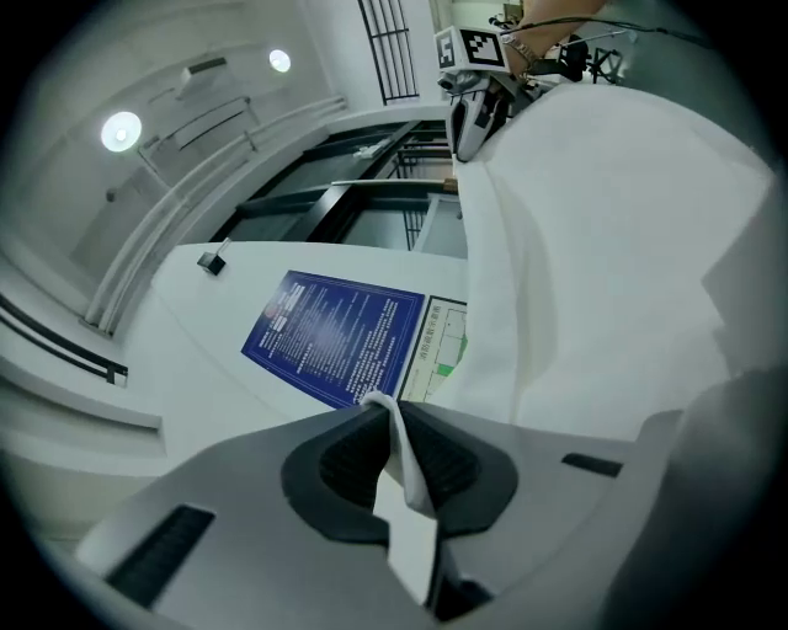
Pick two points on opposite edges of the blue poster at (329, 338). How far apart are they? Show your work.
Actual size ≈ 29.7 cm
Opposite edges: (308, 394), (351, 281)
Size in pixels = sqrt((351 - 308)^2 + (394 - 281)^2) = 121 px
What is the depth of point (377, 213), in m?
1.36
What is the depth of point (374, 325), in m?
0.42
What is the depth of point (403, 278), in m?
0.47
